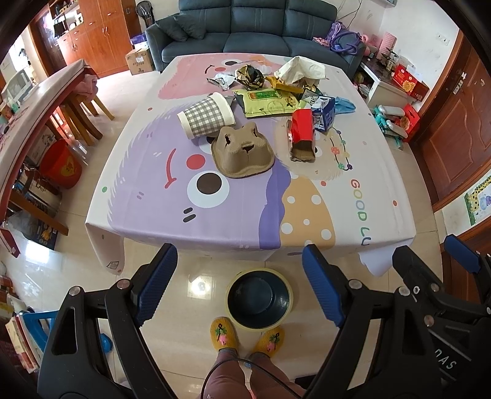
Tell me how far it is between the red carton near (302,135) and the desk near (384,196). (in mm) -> 209 millimeters.
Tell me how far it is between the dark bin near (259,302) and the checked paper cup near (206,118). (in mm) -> 769 millimeters.
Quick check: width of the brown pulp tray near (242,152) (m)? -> 0.101 meters.
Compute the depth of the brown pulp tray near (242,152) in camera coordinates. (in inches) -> 11.7 inches.
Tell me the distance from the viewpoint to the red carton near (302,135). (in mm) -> 303 millimeters.
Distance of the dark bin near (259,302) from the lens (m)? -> 0.740 meters.
